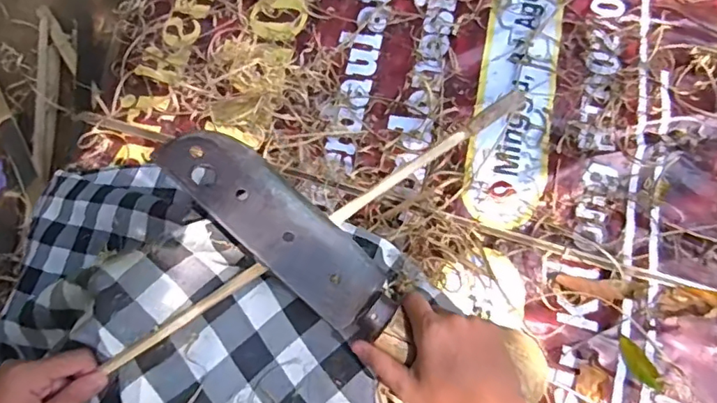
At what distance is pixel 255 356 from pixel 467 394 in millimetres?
179

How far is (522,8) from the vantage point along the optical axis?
754 mm

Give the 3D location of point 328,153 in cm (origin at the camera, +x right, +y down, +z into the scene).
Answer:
(-3.8, -6.2, 69.6)

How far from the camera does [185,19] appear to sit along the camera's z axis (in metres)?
0.79

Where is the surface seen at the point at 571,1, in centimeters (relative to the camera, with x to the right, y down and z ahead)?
(30.4, -28.4, 75.7)

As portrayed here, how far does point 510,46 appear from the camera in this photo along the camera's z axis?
738 mm

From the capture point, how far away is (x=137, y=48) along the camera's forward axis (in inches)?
30.47

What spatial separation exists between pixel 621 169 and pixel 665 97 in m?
0.12

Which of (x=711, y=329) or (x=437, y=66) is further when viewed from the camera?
(x=437, y=66)

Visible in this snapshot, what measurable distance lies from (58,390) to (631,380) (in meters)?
0.56

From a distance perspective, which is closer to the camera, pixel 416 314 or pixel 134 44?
pixel 416 314

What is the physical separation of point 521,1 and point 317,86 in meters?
0.32

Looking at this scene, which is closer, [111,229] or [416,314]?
[416,314]

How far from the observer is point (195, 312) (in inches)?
18.04

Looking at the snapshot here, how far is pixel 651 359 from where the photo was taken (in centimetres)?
59.9

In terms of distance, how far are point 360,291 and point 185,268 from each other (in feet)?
0.49

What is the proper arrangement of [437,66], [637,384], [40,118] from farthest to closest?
[40,118] → [437,66] → [637,384]

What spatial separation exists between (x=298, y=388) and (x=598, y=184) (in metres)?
0.44

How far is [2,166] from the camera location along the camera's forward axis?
1200 millimetres

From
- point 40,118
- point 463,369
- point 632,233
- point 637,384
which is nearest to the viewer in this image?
point 463,369

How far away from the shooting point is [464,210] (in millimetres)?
658

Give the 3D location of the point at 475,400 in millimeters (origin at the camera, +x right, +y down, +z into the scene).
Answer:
(85, 144, 399)

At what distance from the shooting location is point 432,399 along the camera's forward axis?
416 millimetres
